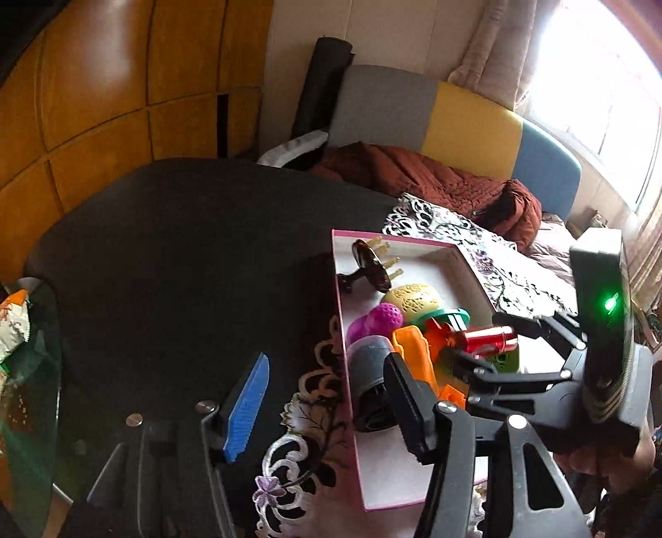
What's the distance from my viewpoint to the dark table at (187,256) (cm)? Just the number. 29.8
Okay, point (263,502) versus point (283,190): which one's closer to the camera? point (263,502)
How far is point (273,75) from where the picture was taken (cm)? Just the number. 99.8
between point (485,310) and point (389,135) which is further from camera point (389,135)
distance camera point (291,351)
Measure in cm. Just the number. 22.9
